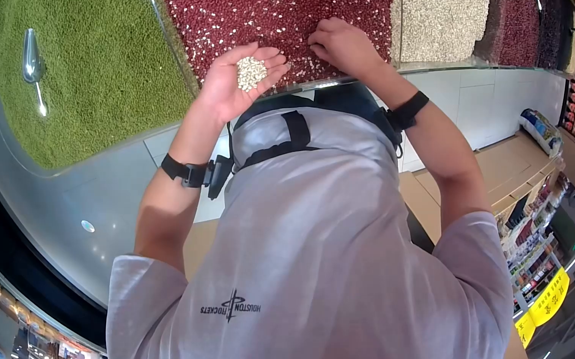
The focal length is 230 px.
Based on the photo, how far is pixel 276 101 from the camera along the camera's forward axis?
0.506 m

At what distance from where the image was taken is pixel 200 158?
33.3cm

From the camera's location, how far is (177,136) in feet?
1.040

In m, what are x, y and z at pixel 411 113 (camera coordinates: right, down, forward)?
(0.195, -0.102, 0.320)

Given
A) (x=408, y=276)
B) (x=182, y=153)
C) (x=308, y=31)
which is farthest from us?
(x=308, y=31)

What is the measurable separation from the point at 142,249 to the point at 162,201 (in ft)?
0.275

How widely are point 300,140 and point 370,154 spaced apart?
11.8 centimetres

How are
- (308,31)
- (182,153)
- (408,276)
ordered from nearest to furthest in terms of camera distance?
(408,276) < (182,153) < (308,31)

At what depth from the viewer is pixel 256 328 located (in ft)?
0.565

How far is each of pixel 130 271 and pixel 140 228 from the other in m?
0.091

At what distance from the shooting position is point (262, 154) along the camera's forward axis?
15.73 inches

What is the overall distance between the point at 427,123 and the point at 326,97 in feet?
2.123

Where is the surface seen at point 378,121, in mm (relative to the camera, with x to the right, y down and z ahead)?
(167, -105, 395)

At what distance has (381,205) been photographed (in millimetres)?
294

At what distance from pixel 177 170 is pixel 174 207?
5.5cm

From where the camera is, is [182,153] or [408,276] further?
[182,153]

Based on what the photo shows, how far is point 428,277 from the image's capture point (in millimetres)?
190

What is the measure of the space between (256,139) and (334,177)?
19.1 centimetres

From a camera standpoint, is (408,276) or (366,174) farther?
(366,174)

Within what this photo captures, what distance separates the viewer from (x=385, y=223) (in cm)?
26.6

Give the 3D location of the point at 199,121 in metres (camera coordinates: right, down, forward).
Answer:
(-0.124, -0.081, 0.308)

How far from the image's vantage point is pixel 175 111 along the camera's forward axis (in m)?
0.438
